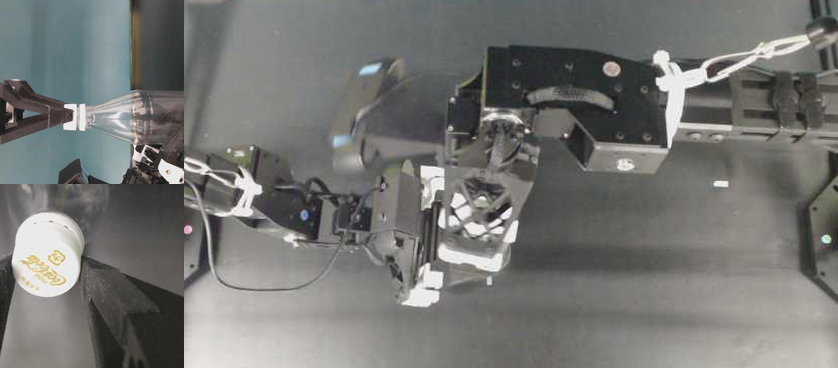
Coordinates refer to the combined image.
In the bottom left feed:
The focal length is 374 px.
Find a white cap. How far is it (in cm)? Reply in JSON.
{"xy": [47, 260], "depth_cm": 15.7}
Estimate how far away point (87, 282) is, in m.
0.14
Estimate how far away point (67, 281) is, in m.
0.16
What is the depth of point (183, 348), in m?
0.08
